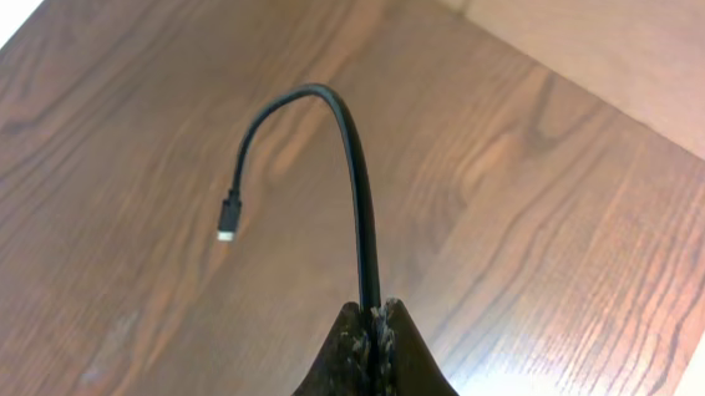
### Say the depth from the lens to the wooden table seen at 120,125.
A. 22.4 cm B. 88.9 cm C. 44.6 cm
C

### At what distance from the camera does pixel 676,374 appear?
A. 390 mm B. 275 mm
A

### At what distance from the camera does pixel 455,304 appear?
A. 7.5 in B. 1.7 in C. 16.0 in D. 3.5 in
C

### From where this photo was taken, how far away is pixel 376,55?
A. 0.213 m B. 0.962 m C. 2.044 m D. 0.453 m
D

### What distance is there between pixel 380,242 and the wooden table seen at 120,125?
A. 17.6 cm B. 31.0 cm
B

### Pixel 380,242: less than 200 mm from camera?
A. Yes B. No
B

